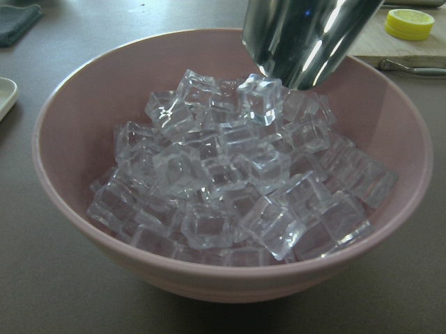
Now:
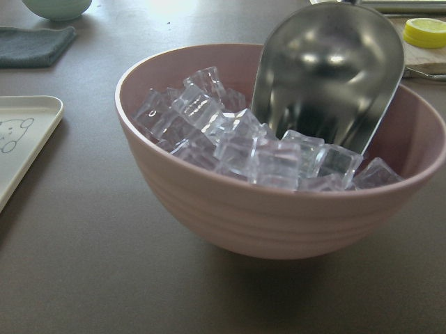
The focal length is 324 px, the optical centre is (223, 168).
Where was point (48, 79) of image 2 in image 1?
[6, 60]
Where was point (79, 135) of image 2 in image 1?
[33, 121]
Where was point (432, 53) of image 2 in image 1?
[413, 45]
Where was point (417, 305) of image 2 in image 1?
[384, 312]
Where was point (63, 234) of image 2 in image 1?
[4, 230]
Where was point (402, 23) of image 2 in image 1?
[384, 13]
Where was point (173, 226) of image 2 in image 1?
hidden
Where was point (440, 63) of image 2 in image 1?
[420, 56]
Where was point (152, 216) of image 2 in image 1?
hidden
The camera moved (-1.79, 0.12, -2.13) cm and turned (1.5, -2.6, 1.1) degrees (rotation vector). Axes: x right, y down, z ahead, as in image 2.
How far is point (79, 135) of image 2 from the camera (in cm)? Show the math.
In image 1: (33, 121)
Lens distortion: small
Without the rotation = (33, 121) rotated by (-1.5, 2.6, -1.1) degrees = (52, 134)
Disparity in x = 52 − 79 = -27 px
Pixels from centre = 52 − 223 = -171 px
Depth = (focal length × move right − pixels from centre × move ahead) ÷ disparity = (324 × (-1.79) − (-171) × (-2.13)) ÷ (-27) = (-579.96 − 364.23) ÷ (-27) = -944.19 ÷ (-27) = 35.0 cm
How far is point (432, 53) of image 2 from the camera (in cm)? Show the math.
In image 1: (413, 45)
Lens distortion: small
Without the rotation = (413, 45) rotated by (-1.5, 2.6, -1.1) degrees = (429, 48)
Disparity in y = 48 − 53 = -5 px, too small to triangulate
Depth by eye ≈ 43.2 cm
